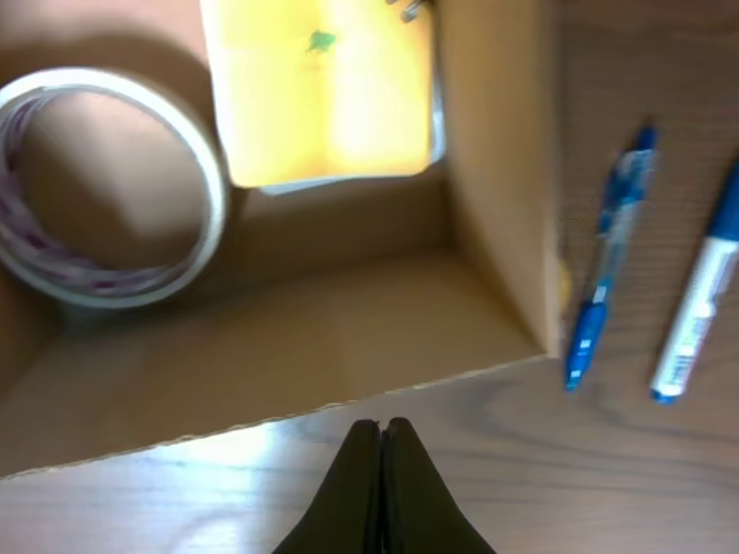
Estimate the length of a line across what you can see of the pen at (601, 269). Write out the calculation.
Actual span ~ 13.9 cm
Edges: (567, 386), (644, 128)
Span in the image = sqrt((644 - 567)**2 + (386 - 128)**2) = 269 px
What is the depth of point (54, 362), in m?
0.199
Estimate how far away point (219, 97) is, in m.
0.178
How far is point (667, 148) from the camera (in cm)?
23.5
